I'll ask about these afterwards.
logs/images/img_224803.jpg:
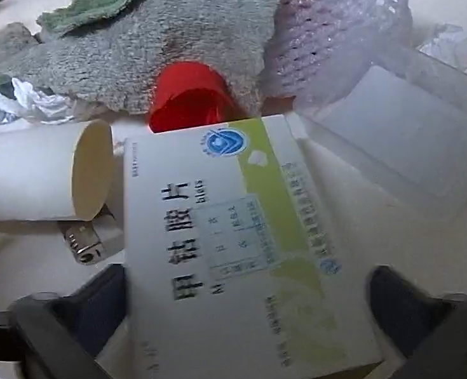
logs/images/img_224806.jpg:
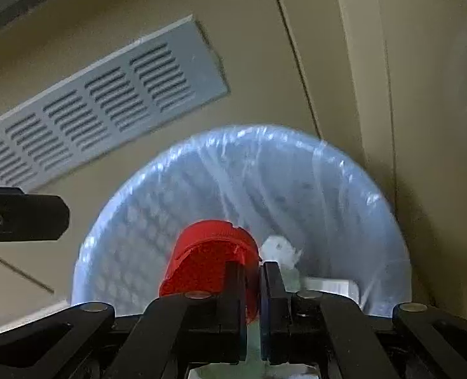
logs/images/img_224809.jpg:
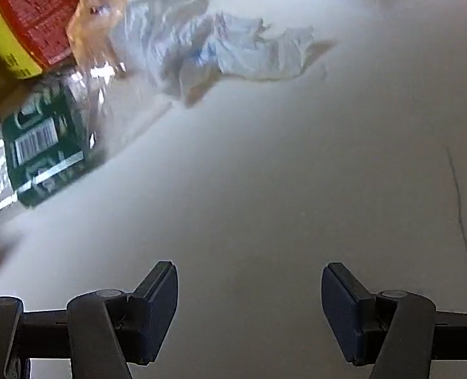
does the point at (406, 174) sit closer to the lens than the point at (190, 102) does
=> Yes
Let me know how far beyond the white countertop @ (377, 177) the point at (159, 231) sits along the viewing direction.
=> Estimated 3 centimeters.
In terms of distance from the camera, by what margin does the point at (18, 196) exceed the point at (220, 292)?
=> The point at (18, 196) sits 9 centimeters further back.
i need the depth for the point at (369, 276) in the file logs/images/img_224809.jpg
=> 17 centimeters or so.
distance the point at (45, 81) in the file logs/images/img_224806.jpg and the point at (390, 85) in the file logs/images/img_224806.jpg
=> They're about 24 centimeters apart.
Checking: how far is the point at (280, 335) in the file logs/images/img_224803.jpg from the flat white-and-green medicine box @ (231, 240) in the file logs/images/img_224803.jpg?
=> Best guess: 4 centimeters.
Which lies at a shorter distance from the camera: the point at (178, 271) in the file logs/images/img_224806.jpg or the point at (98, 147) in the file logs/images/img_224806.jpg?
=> The point at (178, 271) in the file logs/images/img_224806.jpg is closer to the camera.
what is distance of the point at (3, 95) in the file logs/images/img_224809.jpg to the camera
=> Around 40 centimeters.
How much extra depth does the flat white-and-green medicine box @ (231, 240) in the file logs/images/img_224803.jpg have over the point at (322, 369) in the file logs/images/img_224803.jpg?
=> About 3 centimeters further away.
